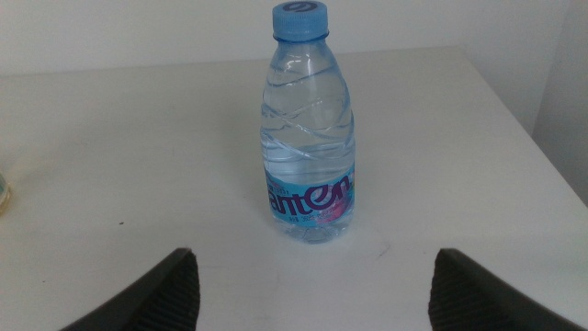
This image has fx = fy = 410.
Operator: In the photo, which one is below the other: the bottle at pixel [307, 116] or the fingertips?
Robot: The fingertips
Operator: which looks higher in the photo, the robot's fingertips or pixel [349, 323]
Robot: The robot's fingertips
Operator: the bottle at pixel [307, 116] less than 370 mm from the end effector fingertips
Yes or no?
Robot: Yes
